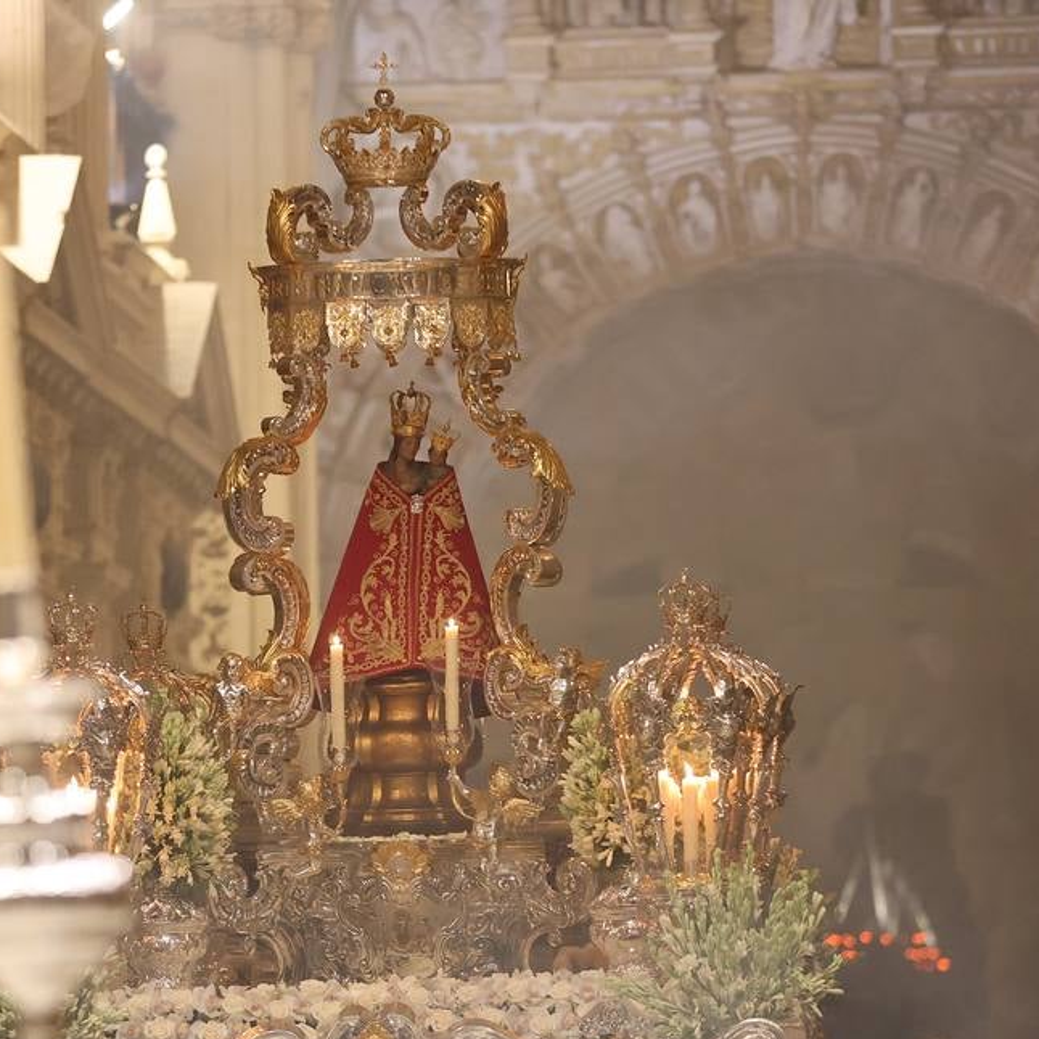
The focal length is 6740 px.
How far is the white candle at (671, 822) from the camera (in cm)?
1945.3
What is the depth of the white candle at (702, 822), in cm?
1928.1
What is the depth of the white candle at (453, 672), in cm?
2104.7
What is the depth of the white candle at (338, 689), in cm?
2134.4
